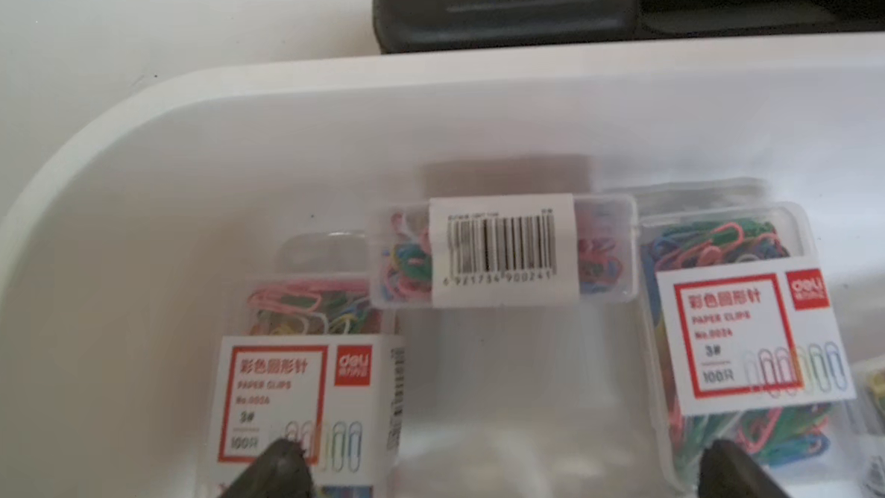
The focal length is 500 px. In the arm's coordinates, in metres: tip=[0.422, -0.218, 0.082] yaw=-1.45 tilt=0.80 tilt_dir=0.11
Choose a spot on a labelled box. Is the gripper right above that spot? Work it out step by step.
Labelled box: pixel (753, 350)
Spot straight below the gripper: (504, 429)
Offset right in the image ≈ 0.066 m
Offset up in the image ≈ 0.021 m
Image right, in the arm's axes = (cos(yaw), sin(yaw)) = (cos(-1.45), sin(-1.45)) = (0.121, -0.993)
Image up, in the arm's axes = (-sin(yaw), cos(yaw)) = (0.993, 0.121)
Move = offset right · image right + offset up · image up = 0.066 · (0.121, -0.993) + 0.021 · (0.993, 0.121) = (0.029, -0.063) m
New position = tip + move = (0.422, -0.218) + (0.029, -0.063) = (0.451, -0.281) m
Length of the move = √(0.029² + (-0.063)²) = 0.069 m
Lined up (within 0.02 m)? 0.069 ≥ 0.02, so no
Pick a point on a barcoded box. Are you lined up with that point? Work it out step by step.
Barcoded box: pixel (504, 250)
Spot straight below the gripper: (504, 429)
Offset right in the image ≈ -0.001 m
Offset up in the image ≈ 0.041 m
Image right, in the arm's axes = (cos(yaw), sin(yaw)) = (cos(-1.45), sin(-1.45)) = (0.121, -0.993)
Image up, in the arm's axes = (-sin(yaw), cos(yaw)) = (0.993, 0.121)
Move = offset right · image right + offset up · image up = -0.001 · (0.121, -0.993) + 0.041 · (0.993, 0.121) = (0.041, 0.006) m
New position = tip + move = (0.422, -0.218) + (0.041, 0.006) = (0.463, -0.212) m
Length of the move = √(0.041² + 0.006²) = 0.041 m
Lined up (within 0.02 m)? 0.041 ≥ 0.02, so no
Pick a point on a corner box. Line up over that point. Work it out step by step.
Corner box: pixel (299, 405)
Spot straight below the gripper: (504, 429)
Offset right in the image ≈ -0.055 m
Offset up in the image ≈ 0.008 m
Image right, in the arm's axes = (cos(yaw), sin(yaw)) = (cos(-1.45), sin(-1.45)) = (0.121, -0.993)
Image up, in the arm's axes = (-sin(yaw), cos(yaw)) = (0.993, 0.121)
Move = offset right · image right + offset up · image up = -0.055 · (0.121, -0.993) + 0.008 · (0.993, 0.121) = (0.001, 0.056) m
New position = tip + move = (0.422, -0.218) + (0.001, 0.056) = (0.423, -0.162) m
Length of the move = √(0.001² + 0.056²) = 0.056 m
Lined up to begin with (within 0.02 m)? 0.056 ≥ 0.02, so no
